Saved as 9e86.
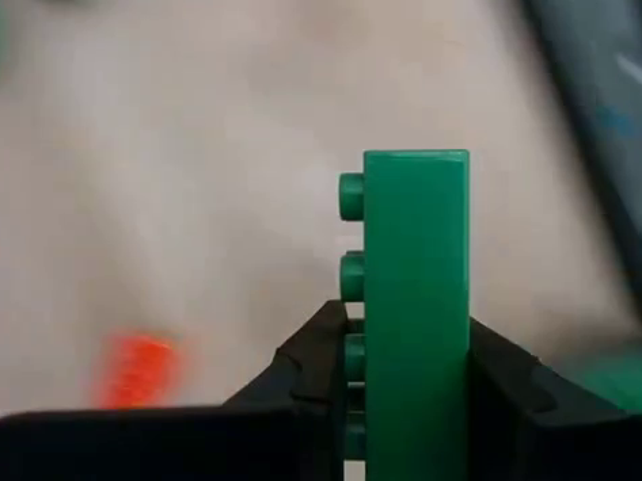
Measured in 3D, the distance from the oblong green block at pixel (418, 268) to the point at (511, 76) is 279mm.
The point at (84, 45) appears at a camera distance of 284mm.
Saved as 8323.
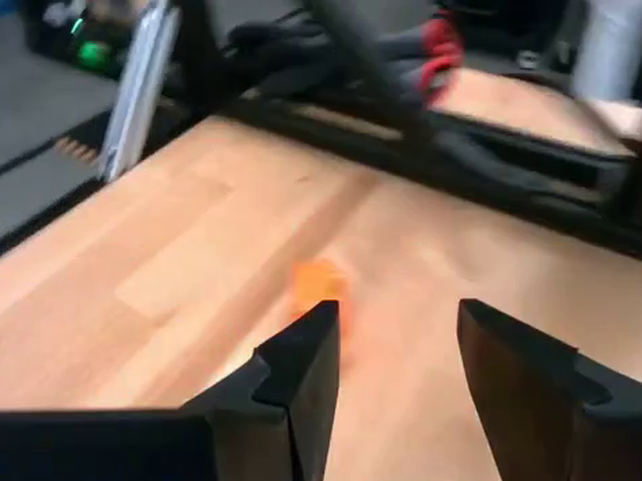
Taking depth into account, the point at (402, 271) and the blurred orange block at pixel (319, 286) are 67mm apart.
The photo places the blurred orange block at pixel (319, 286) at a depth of 237mm.
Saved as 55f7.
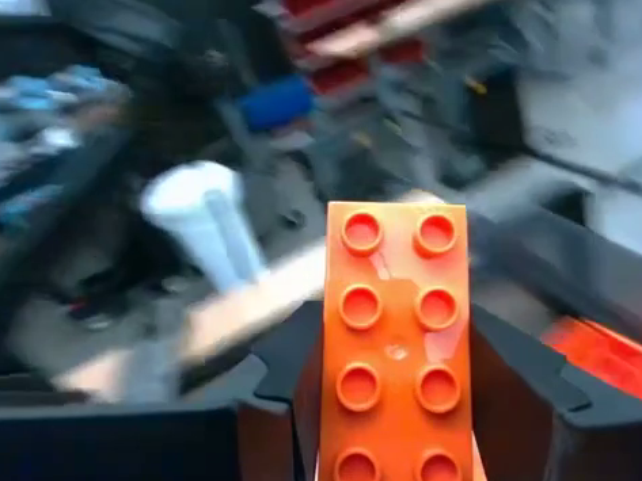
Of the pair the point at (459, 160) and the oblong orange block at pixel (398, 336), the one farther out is the point at (459, 160).
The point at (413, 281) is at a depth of 94mm.
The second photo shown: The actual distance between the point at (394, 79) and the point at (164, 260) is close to 199mm.
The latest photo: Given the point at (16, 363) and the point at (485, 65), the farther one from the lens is the point at (485, 65).
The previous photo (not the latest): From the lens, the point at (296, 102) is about 412mm away.
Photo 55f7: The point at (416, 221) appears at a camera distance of 97mm.
